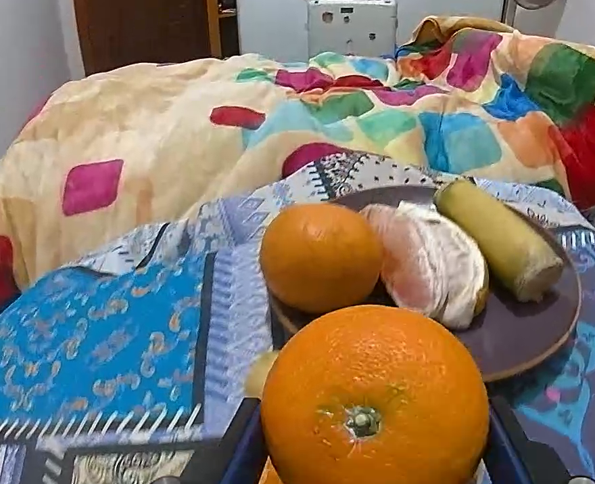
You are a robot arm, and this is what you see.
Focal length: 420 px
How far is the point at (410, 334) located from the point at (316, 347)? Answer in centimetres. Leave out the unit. 2.4
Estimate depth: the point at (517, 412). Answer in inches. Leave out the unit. 6.7
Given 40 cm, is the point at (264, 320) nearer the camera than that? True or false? true
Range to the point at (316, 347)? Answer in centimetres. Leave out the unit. 10.1
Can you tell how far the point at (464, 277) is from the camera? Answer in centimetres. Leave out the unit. 22.3
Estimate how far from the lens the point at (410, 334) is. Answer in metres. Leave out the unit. 0.100
